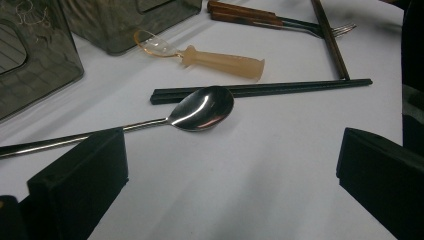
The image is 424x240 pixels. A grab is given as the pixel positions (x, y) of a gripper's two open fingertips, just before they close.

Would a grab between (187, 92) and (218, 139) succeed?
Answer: Yes

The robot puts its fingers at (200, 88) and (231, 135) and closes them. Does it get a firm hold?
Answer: Yes

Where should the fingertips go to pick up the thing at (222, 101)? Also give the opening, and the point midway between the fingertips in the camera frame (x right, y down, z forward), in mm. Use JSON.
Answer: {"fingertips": [[190, 91], [215, 139]], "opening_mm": 52, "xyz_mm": [-8, -5, 174]}

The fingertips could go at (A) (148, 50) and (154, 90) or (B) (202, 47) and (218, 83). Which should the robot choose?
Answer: B

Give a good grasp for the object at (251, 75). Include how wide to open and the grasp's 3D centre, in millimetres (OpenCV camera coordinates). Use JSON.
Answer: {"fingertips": [[210, 82], [224, 51]], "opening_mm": 56, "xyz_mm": [6, -55, 219]}

